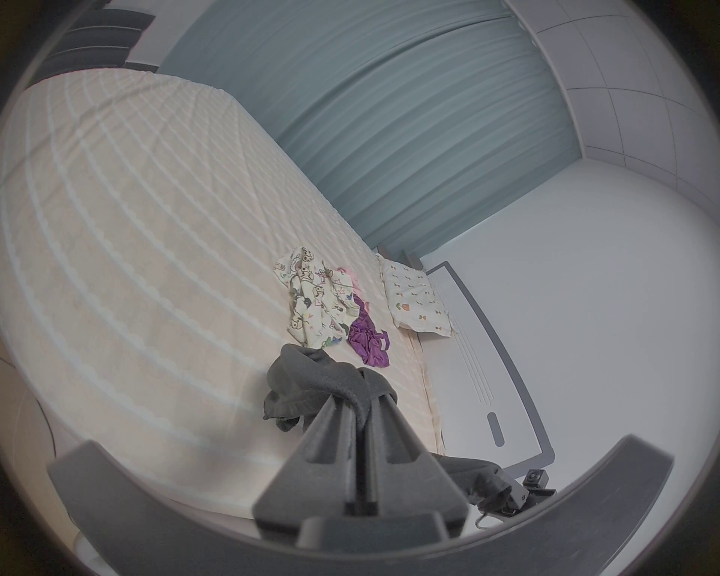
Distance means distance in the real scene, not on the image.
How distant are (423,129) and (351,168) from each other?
0.65 metres

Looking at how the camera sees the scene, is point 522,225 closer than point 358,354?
No

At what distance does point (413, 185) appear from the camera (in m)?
1.47

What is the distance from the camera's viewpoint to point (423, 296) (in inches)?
47.69

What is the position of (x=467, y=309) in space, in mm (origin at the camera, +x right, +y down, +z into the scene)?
(673, 137, 1114)

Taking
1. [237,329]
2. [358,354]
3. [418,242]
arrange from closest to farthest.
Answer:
[237,329] → [358,354] → [418,242]

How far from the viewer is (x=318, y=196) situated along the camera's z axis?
1.14 meters

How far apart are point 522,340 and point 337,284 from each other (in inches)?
37.14

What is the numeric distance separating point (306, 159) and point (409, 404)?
1736 mm

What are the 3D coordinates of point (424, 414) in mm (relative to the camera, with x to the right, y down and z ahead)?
(298, 576, 768)

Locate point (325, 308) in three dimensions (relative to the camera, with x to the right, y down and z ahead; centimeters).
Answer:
(-8.6, 5.2, 49.0)

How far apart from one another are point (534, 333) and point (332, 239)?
1129 millimetres

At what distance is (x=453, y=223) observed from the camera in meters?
1.66

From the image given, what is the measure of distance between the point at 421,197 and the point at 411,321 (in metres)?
1.11

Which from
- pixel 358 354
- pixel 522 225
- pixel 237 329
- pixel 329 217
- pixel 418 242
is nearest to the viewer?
pixel 237 329

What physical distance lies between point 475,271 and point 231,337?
1.49 metres

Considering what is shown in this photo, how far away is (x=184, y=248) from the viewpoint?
289 mm

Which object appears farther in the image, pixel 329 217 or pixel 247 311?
pixel 329 217

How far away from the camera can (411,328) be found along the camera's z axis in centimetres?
103.1

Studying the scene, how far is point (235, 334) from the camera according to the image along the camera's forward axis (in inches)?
12.29

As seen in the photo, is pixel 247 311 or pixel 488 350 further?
pixel 488 350

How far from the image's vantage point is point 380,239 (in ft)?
5.84

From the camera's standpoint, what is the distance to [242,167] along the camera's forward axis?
22.43 inches
